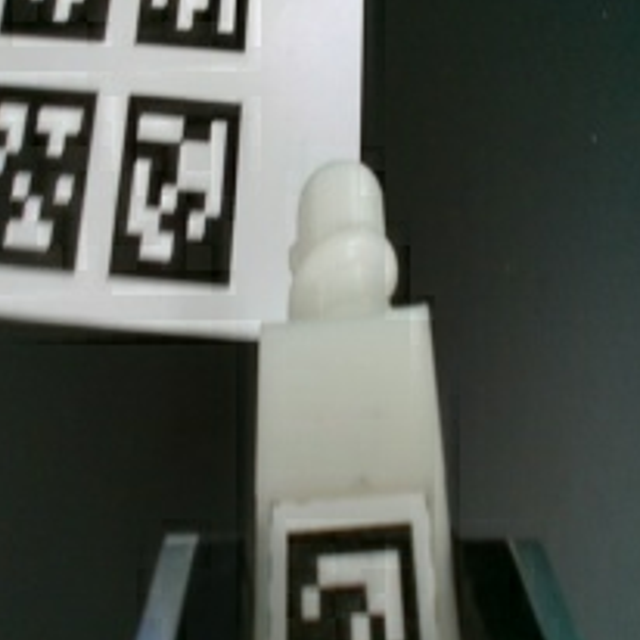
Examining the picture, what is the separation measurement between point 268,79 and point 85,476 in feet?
0.369

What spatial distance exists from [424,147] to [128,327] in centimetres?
12.2

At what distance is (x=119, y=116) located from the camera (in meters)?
0.203

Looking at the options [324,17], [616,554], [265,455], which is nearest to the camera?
[265,455]

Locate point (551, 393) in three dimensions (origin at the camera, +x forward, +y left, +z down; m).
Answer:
(0.179, -0.084, 0.015)

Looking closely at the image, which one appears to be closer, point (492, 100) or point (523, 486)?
point (523, 486)

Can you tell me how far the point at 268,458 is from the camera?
80mm

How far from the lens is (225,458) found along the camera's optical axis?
176mm

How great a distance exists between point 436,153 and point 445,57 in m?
0.027

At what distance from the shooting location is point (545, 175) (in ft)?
0.642

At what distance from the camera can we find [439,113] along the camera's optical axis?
7.95 inches

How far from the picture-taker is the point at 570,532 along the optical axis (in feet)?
0.559

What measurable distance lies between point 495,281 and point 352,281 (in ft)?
0.377

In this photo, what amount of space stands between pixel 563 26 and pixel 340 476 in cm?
18.4

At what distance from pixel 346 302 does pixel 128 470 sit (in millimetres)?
118

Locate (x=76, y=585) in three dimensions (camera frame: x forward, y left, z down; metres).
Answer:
(0.169, 0.084, 0.051)

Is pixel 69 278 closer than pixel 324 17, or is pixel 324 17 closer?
pixel 69 278

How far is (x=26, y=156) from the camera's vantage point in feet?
0.658

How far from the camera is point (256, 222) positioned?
19.3cm

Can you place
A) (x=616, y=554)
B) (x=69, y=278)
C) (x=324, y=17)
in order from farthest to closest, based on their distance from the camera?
(x=324, y=17), (x=69, y=278), (x=616, y=554)

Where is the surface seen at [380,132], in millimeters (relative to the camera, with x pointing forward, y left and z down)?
(201, -25, -43)

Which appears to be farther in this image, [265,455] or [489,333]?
[489,333]

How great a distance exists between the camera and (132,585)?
169 mm
